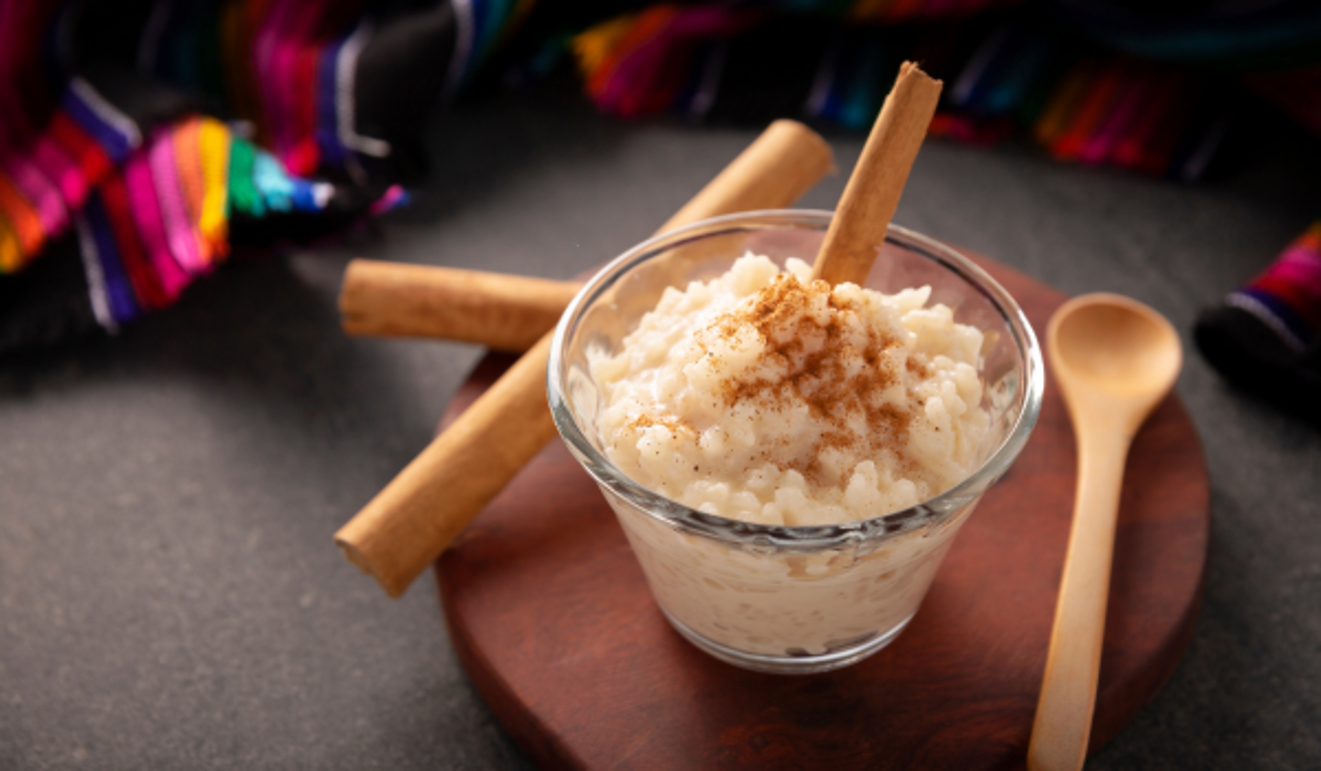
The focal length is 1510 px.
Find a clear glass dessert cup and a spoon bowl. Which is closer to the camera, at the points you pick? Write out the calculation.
Clear glass dessert cup: at (762, 560), depth ≈ 25.5 cm
Spoon bowl: at (1115, 346), depth ≈ 33.2 cm
Depths: 25.5 < 33.2
Closer: clear glass dessert cup
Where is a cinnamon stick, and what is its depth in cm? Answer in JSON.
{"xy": [520, 395], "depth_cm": 31.7}
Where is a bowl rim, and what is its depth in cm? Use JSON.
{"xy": [793, 531], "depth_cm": 24.7}
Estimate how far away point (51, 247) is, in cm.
39.4
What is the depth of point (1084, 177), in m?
0.434
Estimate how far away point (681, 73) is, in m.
0.463
